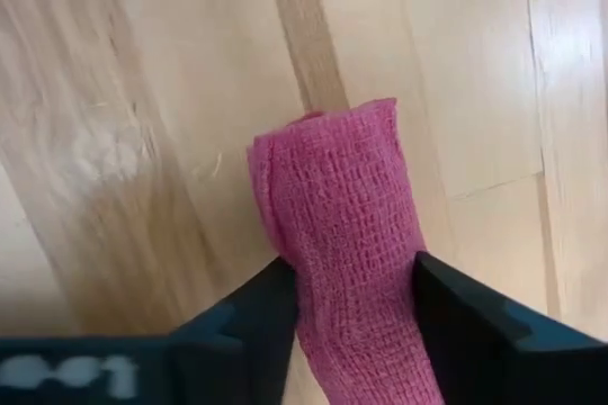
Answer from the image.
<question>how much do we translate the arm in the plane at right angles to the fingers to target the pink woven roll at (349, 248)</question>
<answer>0.4 centimeters left, 1.5 centimeters up</answer>
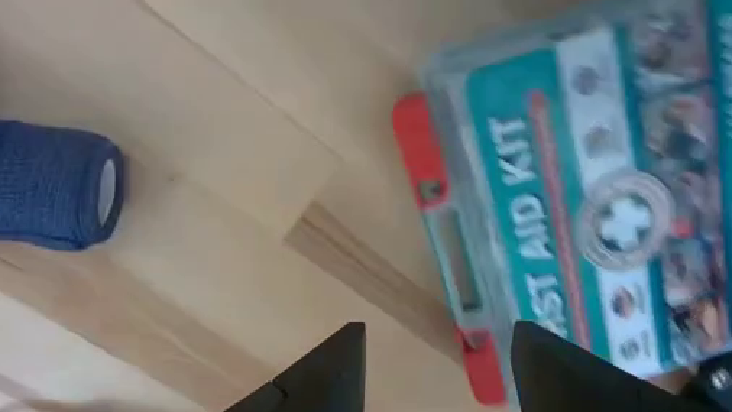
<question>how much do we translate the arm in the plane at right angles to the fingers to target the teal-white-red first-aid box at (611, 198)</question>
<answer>6.2 centimeters right, 1.9 centimeters up</answer>
